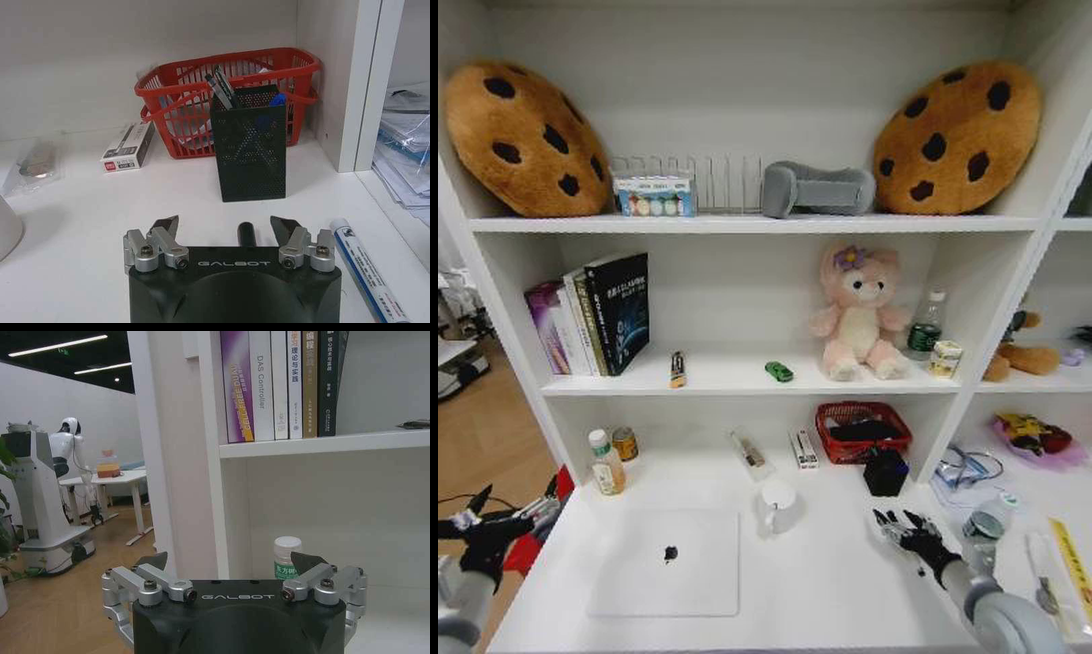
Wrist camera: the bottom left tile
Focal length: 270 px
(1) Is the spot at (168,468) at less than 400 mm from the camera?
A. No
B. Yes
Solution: A
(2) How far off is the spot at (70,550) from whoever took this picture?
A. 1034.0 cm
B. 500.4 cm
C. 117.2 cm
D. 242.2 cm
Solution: D
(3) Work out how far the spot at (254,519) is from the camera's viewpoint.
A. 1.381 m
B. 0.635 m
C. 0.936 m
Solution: B
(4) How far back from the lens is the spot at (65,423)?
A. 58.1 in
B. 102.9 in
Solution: B
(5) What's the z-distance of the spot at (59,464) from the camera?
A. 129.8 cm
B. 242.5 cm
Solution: B
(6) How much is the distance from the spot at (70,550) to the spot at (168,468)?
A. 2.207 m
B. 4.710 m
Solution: A
